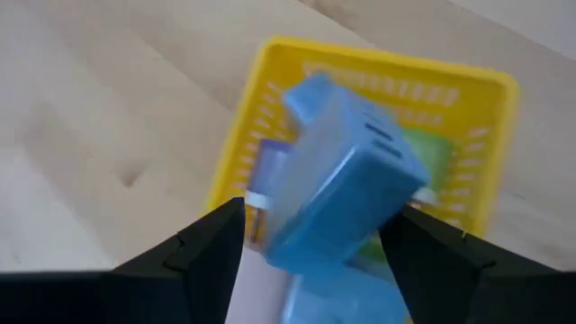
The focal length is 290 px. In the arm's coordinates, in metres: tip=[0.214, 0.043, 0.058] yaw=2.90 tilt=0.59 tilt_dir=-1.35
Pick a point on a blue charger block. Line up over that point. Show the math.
Blue charger block: pixel (353, 174)
Spot straight below the gripper: (314, 209)
Gap right in the picture ≈ 0.017 m
Gap up in the picture ≈ 0.008 m
Picture right, in the arm's axes = (cos(yaw), sin(yaw)) = (cos(2.90), sin(2.90)) = (-0.971, 0.239)
Picture up, in the arm's axes = (-sin(yaw), cos(yaw)) = (-0.239, -0.971)
Move = gap right × picture right + gap up × picture up = 0.017 × (-0.971, 0.239) + 0.008 × (-0.239, -0.971) = (-0.018, -0.004) m
Goal = tip + move = (0.214, 0.043) + (-0.018, -0.004) = (0.196, 0.039) m
Distance to move = √((-0.018)² + (-0.004)²) = 0.018 m
Lined up before moving (within 0.02 m)? 0.018 < 0.02, so yes
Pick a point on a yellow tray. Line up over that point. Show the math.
Yellow tray: pixel (448, 99)
Spot straight below the gripper: (314, 209)
Gap right in the picture ≈ 0.057 m
Gap up in the picture ≈ 0.050 m
Picture right, in the arm's axes = (cos(yaw), sin(yaw)) = (cos(2.90), sin(2.90)) = (-0.971, 0.239)
Picture up, in the arm's axes = (-sin(yaw), cos(yaw)) = (-0.239, -0.971)
Move = gap right × picture right + gap up × picture up = 0.057 × (-0.971, 0.239) + 0.050 × (-0.239, -0.971) = (-0.067, -0.035) m
Goal = tip + move = (0.214, 0.043) + (-0.067, -0.035) = (0.147, 0.008) m
Distance to move = √((-0.067)² + (-0.035)²) = 0.076 m
Lined up before moving (within 0.02 m)? 0.076 ≥ 0.02, so no
